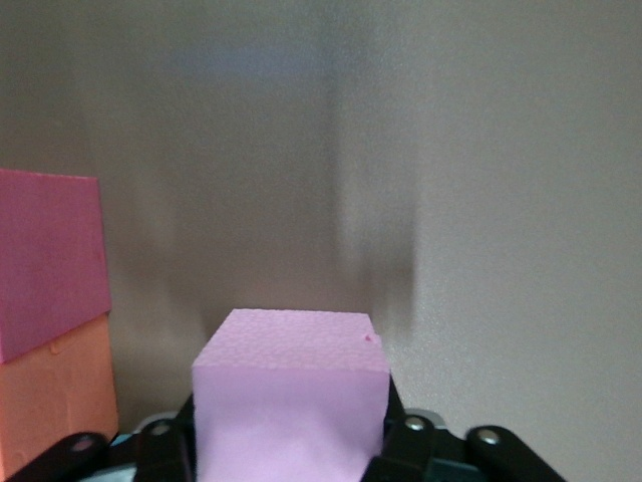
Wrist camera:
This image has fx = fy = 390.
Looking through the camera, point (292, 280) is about 17.3 cm away.
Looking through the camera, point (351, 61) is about 16.3 cm away.
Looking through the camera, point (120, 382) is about 18.0 cm away.
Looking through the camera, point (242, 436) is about 11.8 cm away.
